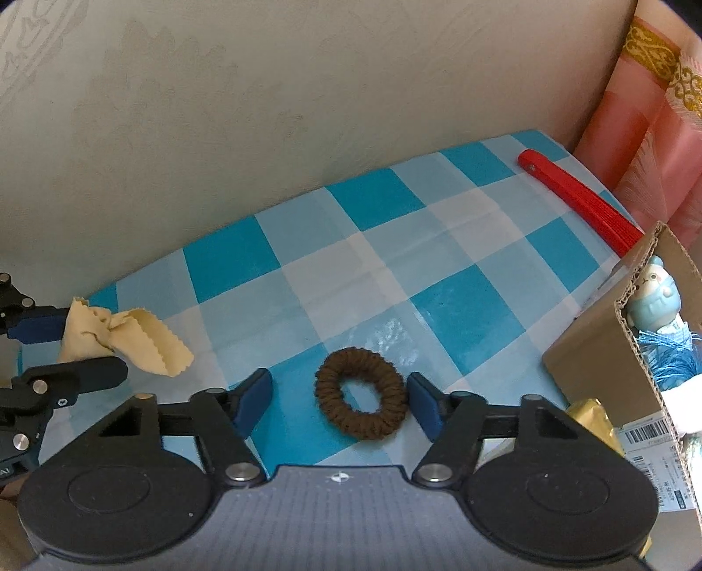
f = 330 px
After a vertical flip (top swapped with bottom), which half of the image would the part of the cardboard box near 596,359 be in, left or right? Answer in JSON. Answer: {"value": "right"}
If you read the photo like a line of Hebrew text, does the cardboard box near 596,359 come after or before the middle? Answer in JSON. Answer: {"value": "before"}
